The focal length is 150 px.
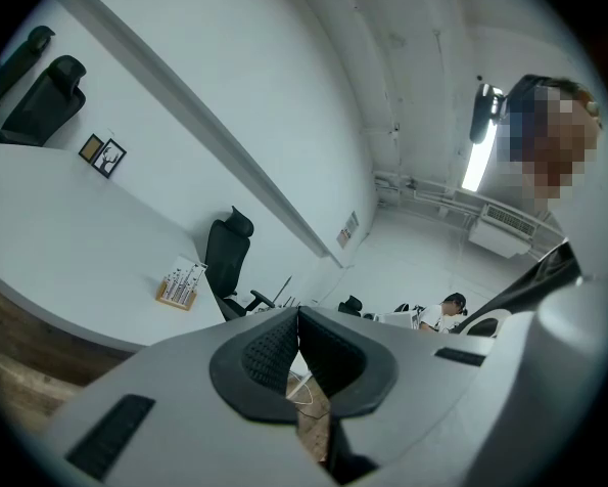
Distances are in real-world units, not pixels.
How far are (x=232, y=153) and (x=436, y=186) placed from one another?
8.613 feet

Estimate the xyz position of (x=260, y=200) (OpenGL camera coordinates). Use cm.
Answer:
(-37.5, 37.2, -125.6)

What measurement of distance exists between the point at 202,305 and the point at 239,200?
91.6 cm

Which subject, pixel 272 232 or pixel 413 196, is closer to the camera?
pixel 272 232

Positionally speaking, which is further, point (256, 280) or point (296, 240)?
point (296, 240)

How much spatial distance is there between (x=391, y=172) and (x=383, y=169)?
13.9cm

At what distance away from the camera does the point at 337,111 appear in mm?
1294

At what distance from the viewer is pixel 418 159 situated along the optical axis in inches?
63.30

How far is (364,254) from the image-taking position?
8.497 feet

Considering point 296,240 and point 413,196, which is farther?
point 413,196

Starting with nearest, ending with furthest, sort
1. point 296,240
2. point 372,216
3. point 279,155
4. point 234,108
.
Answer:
point 234,108, point 279,155, point 296,240, point 372,216

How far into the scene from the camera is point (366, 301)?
220.1cm

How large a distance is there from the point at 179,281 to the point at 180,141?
36.96 inches

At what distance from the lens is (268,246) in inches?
59.11

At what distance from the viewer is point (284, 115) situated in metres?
0.96

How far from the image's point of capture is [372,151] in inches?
76.81

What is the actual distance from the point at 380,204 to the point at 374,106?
178.5cm

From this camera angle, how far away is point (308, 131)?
1.16 meters

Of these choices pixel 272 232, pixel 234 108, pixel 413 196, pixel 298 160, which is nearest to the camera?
pixel 234 108

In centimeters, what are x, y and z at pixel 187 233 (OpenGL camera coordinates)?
(-80.2, 6.2, -90.6)

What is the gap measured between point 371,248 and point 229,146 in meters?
2.51

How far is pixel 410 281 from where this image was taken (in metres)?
2.04

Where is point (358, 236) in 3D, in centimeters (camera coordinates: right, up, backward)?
(92.5, 11.0, -256.1)
